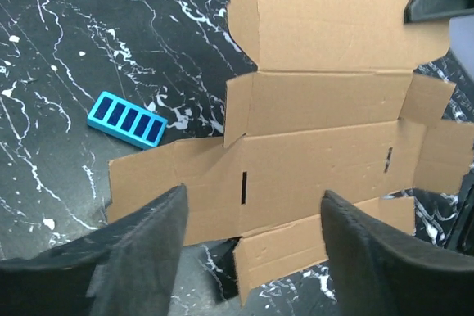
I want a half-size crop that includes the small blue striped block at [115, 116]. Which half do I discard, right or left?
right
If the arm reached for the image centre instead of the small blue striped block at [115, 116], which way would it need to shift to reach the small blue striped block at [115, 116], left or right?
left
